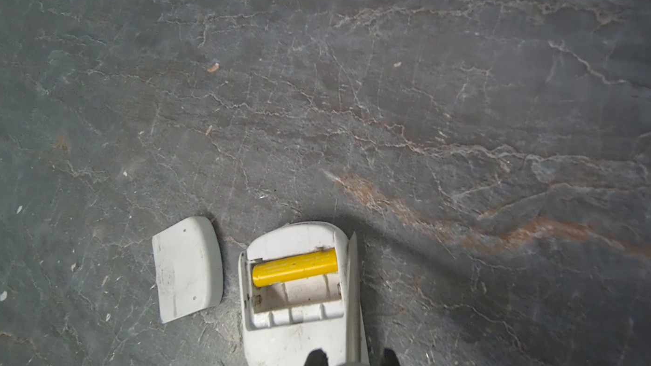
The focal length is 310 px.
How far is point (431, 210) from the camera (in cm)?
14.9
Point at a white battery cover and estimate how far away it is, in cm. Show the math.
Position in the image: (187, 268)
Edges: (183, 220), (193, 312)
Size in pixels = sqrt((193 - 183)^2 + (312 - 220)^2) = 93 px
True size: about 4.9 cm
Distance = focal length * true size / size in pixels = 310 * 4.9 / 93 = 16.3 cm
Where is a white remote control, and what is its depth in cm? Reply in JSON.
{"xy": [297, 342], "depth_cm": 13.7}
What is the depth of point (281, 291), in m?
0.155
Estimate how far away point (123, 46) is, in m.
0.234
